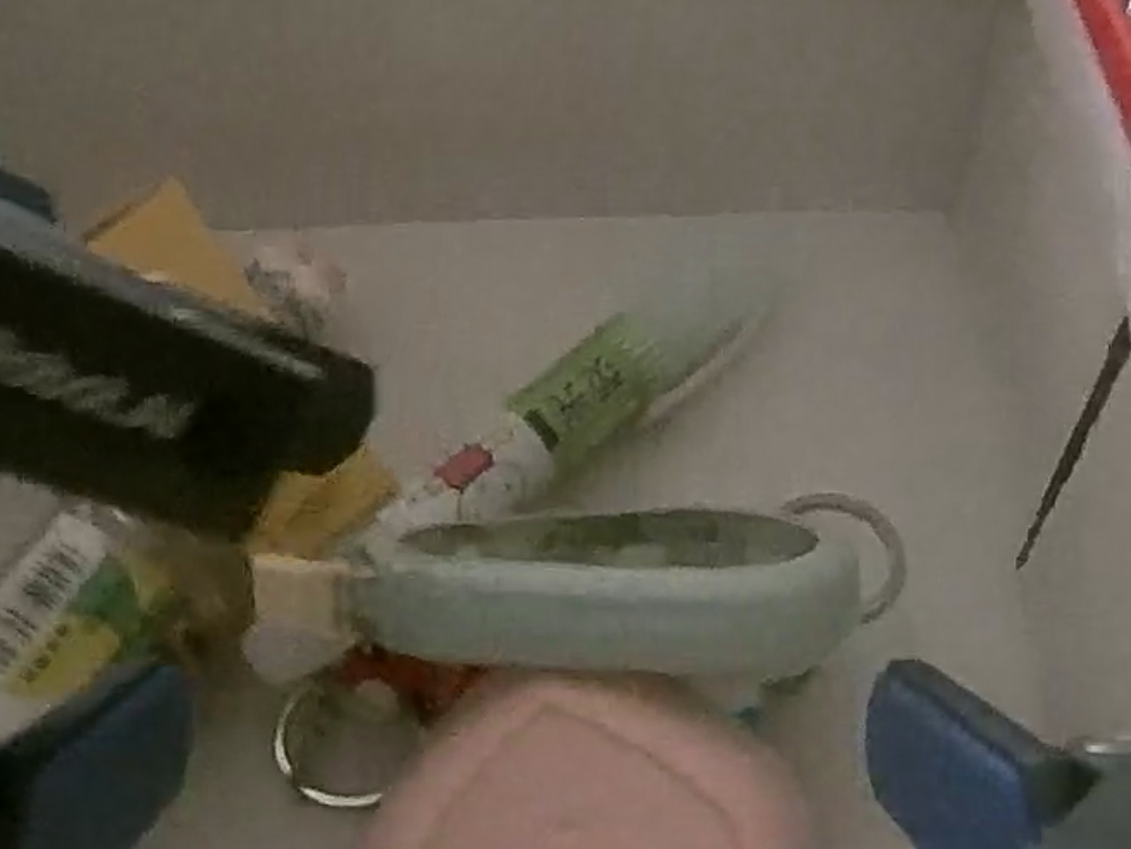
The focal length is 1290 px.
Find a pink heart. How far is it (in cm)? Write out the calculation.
Position in the image: (582, 830)
Opposite edges: (375, 818), (815, 841)
Apparent size = √((815 − 375)² + (841 − 818)²) = 441 px
Real size ≈ 6.7 cm
Depth = focal length × real size ÷ apparent size = 1290 × 6.7 ÷ 441 = 19.6 cm
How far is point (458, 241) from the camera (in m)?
0.300
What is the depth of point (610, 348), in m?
0.251
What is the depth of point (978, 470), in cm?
25.0
